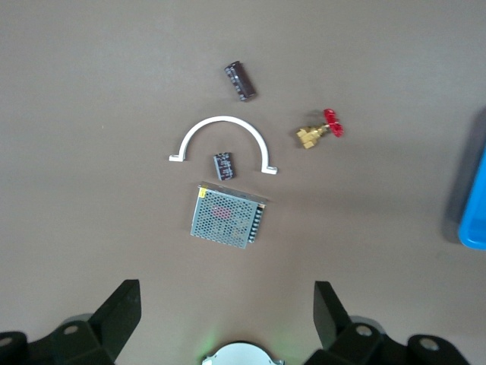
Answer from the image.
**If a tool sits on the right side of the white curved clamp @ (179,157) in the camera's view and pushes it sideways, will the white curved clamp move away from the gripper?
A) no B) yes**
B

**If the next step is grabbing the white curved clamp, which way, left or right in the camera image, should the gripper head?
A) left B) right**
A

